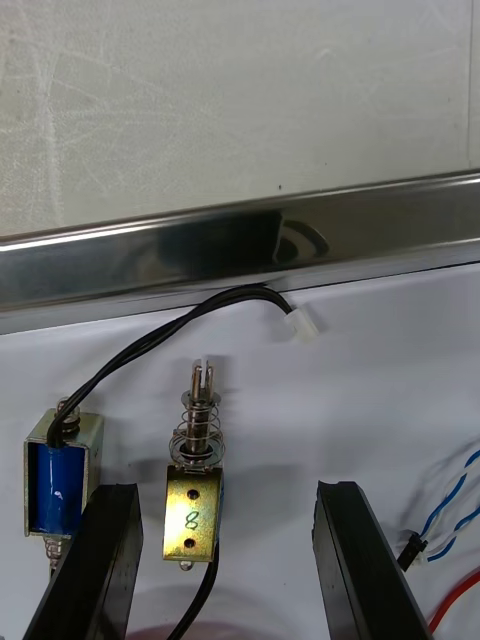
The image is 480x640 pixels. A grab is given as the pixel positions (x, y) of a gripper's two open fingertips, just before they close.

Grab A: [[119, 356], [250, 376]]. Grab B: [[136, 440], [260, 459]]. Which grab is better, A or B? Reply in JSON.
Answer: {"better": "B", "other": "slips"}

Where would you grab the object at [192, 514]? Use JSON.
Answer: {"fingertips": [[128, 455], [262, 459]]}

